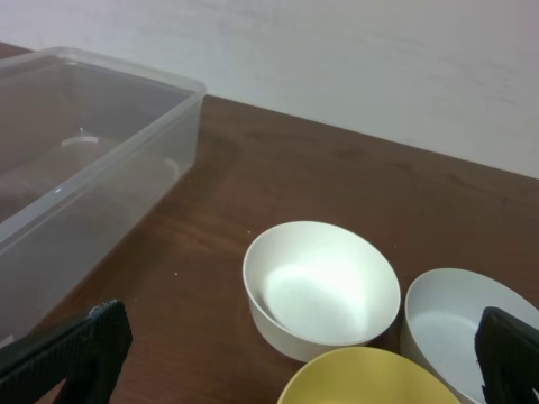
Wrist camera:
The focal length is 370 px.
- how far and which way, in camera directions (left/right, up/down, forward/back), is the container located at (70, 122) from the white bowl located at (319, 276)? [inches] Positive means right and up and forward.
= [-11.3, +6.3, +4.0]
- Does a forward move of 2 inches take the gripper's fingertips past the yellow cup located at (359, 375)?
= No.
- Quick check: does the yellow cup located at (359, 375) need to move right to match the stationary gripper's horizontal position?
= No.
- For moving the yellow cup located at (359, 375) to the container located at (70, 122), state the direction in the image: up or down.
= up
